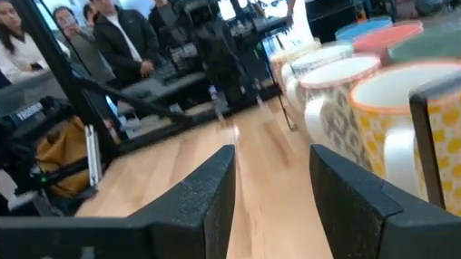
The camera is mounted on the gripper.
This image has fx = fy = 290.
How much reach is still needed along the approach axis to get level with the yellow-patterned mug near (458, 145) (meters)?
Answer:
Estimated 0.063 m.
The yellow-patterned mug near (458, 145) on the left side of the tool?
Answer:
no
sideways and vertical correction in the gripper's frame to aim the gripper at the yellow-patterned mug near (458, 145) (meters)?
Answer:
The gripper should go 0.118 m right and 0.031 m down.
